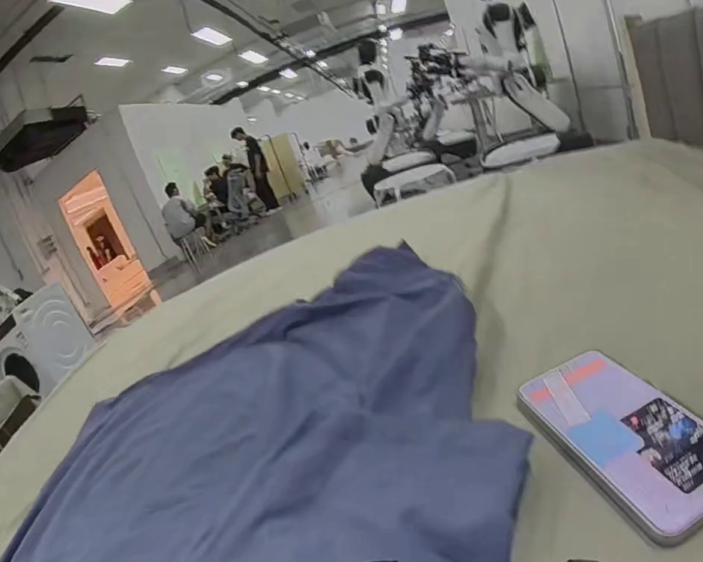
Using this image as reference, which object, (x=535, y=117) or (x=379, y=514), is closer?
(x=379, y=514)

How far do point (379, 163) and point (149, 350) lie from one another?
355.0 cm

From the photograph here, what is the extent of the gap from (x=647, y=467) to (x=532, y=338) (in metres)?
0.165

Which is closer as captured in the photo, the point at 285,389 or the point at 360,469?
the point at 360,469

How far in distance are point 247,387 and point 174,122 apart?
26.775 feet

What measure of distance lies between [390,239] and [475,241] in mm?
220

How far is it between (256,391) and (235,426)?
0.166ft

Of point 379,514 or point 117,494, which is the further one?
point 117,494

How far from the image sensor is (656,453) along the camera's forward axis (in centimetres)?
16.1

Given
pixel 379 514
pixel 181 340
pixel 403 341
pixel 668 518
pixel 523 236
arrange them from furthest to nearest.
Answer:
pixel 181 340
pixel 523 236
pixel 403 341
pixel 379 514
pixel 668 518

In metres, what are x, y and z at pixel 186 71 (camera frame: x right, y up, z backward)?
(-3.261, 3.994, -7.346)

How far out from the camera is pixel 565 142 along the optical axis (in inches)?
90.94

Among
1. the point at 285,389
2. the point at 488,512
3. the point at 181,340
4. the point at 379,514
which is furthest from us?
the point at 181,340

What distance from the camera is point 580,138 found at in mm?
2319

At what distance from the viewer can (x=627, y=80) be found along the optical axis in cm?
267.4

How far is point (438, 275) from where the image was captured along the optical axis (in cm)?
48.7

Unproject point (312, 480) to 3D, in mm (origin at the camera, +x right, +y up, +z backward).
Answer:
(-31, -127, -260)

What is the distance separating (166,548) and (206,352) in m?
0.355

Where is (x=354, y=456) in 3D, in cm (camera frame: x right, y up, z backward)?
(-0.1, -11.3, -26.2)

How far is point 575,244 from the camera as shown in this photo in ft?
1.489

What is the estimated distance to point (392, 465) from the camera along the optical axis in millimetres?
238

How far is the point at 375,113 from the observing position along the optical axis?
394.6 cm

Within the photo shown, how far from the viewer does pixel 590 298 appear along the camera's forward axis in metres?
0.335
